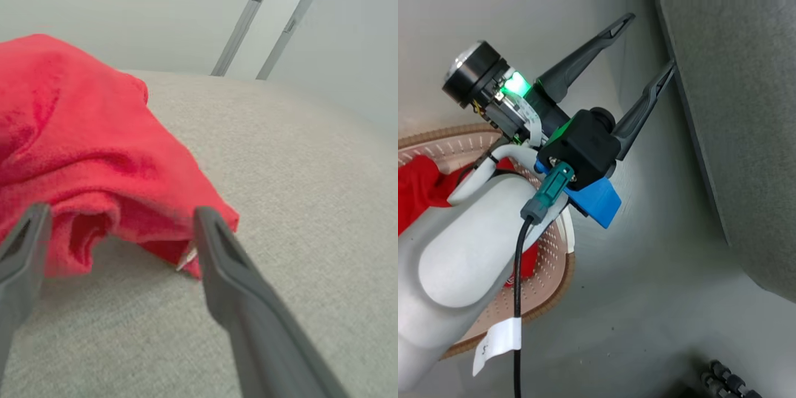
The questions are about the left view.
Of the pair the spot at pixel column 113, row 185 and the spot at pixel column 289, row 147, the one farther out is the spot at pixel column 289, row 147.
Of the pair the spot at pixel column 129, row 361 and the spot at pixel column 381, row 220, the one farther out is the spot at pixel column 381, row 220.
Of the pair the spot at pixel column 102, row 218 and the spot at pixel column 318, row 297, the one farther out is the spot at pixel column 318, row 297.
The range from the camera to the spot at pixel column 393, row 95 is 92.9 cm.
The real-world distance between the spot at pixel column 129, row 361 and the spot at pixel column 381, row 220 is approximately 32.8 cm.
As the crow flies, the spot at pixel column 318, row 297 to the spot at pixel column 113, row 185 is 17.8 cm.
